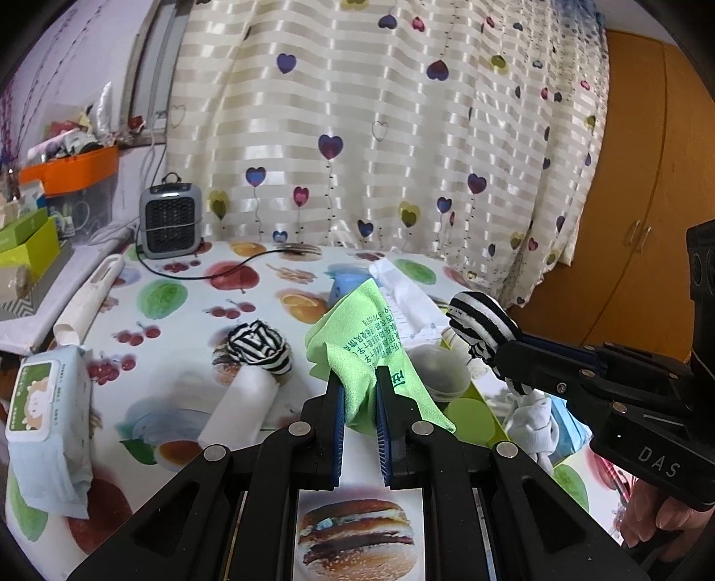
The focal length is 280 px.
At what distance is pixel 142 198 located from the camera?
1.087 ft

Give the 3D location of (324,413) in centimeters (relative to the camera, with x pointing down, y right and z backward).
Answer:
(3.7, -1.1, -8.8)

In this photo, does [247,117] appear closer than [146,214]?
No

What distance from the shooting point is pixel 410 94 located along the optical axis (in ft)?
1.72

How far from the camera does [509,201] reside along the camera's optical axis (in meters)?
0.79

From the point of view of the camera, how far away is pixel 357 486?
0.20 m

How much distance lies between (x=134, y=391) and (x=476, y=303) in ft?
1.03

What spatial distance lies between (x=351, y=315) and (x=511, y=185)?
90.4 cm

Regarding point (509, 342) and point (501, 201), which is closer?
point (509, 342)

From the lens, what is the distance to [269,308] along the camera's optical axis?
37.1 cm

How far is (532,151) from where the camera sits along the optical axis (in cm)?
67.5

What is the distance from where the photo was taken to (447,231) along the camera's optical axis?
77.7 cm

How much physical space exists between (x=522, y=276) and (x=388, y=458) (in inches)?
43.58

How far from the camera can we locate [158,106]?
1.430 feet

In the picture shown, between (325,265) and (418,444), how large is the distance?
463mm

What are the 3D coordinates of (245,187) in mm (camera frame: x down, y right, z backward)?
(-258, -249, -540)

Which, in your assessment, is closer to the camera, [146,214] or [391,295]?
[391,295]

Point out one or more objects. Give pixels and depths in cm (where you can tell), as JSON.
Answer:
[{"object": "fruit-print table", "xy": [179, 295], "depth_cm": 34.5}, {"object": "small heater", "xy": [172, 221], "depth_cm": 38.1}, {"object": "light green cloth", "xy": [367, 331], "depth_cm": 12.8}, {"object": "wipes pack", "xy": [45, 402]}, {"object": "white rolled cloth", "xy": [248, 402], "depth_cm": 22.2}]
